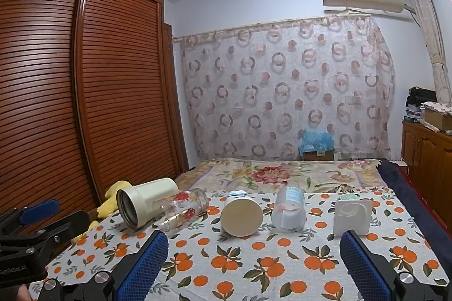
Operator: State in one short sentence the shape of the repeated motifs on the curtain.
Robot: Many of the motifs on the curtain are ring-shaped.
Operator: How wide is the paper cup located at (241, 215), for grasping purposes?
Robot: 7.0 centimetres
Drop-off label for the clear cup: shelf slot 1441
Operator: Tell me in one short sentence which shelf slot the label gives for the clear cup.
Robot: The label gives shelf slot 1441.
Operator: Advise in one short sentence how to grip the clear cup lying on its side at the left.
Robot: Close the jaws gently around its sides so the thin clear wall isn't crushed.
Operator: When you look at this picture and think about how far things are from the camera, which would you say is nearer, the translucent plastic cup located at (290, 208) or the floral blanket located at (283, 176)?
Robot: the translucent plastic cup
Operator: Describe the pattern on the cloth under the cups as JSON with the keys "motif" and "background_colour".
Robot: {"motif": "orange fruits with leaves", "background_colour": "white"}
